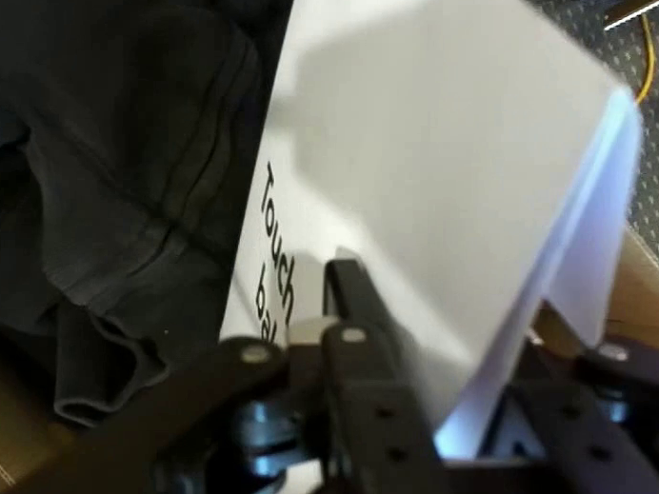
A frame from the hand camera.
**How far would I have to move to get from the paper near x=412, y=136 to point x=186, y=321 in a straight line?**
25.4 cm

**How far would I have to move to get from point x=125, y=88 to point x=269, y=443 in a straight line?**
23.6 cm

**How far would I have to move to get from point x=81, y=39 to point x=626, y=115 in a straight line?**
25.8 cm

**How far would I have to move to get from point x=589, y=326 to point x=418, y=247 in a straight line?**
3.5 cm

**Report the depth value at point x=186, y=321.**
37.5 cm

